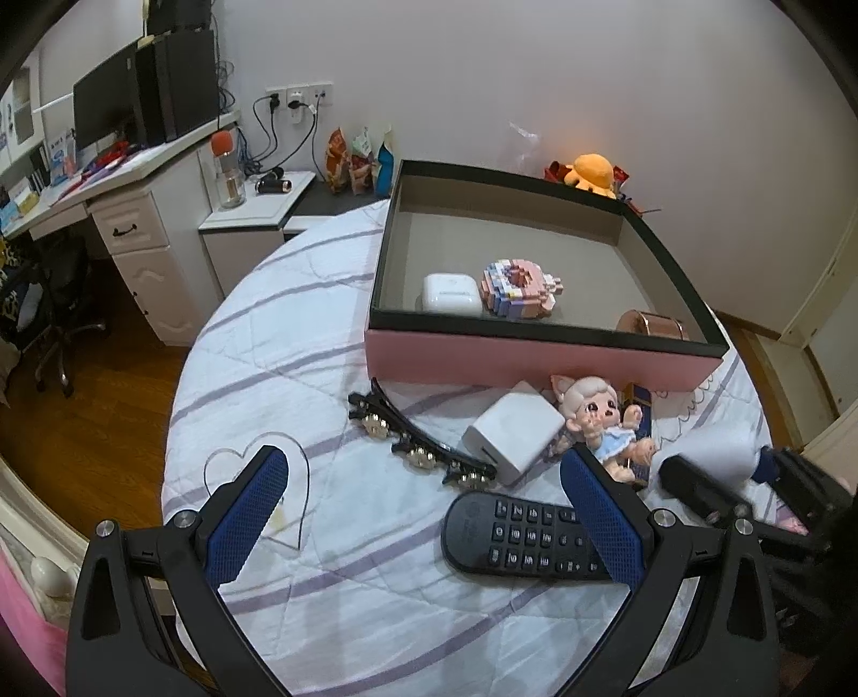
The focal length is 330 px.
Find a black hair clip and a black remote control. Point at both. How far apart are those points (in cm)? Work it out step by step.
Black hair clip: at (374, 410), depth ≈ 18.3 cm
Black remote control: at (493, 533), depth ≈ 14.1 cm
Gap in the image plane ≈ 8.3 cm
Depth gap = 18.3 - 14.1 = 4.2 cm
Distance = √(gap in the image plane² + depth gap²) = √(8.3² + 4.2²) = 9.3 cm
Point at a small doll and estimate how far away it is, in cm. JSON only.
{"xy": [588, 405], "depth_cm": 17.3}
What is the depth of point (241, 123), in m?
0.852
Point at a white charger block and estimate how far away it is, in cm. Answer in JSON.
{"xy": [510, 434], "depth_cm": 17.0}
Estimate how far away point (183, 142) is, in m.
0.606
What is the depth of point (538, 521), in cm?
14.6
